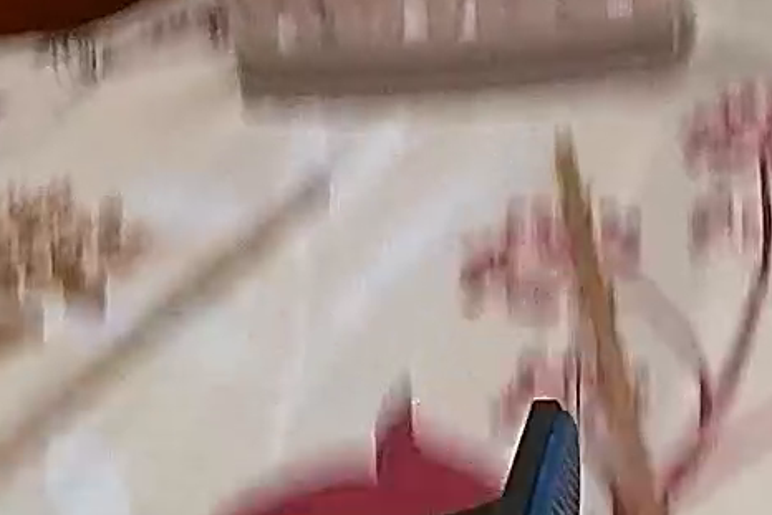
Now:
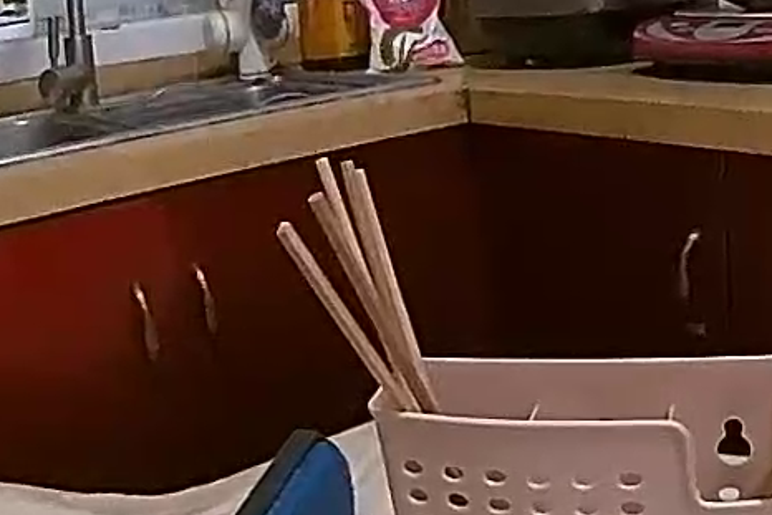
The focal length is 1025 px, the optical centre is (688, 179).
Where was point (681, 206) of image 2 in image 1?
out of view
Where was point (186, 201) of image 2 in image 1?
out of view
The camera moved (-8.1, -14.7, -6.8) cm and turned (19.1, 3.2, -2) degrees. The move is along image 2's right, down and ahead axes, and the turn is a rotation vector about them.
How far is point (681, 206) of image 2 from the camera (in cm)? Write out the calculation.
In image 1: out of view, so can't triangulate
Estimated depth ≈ 95.1 cm
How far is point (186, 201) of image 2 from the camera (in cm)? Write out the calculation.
In image 1: out of view, so can't triangulate
Estimated depth ≈ 88.7 cm
